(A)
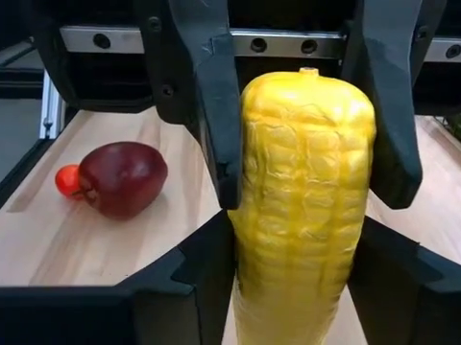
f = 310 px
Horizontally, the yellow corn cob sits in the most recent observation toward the right.
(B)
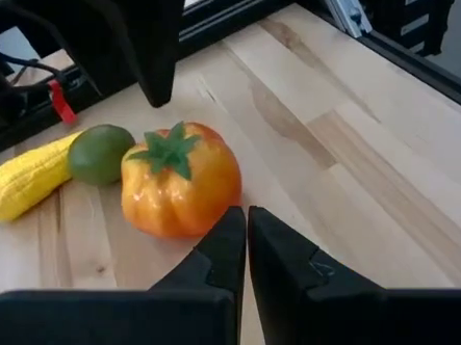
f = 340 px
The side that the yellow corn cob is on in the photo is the left.
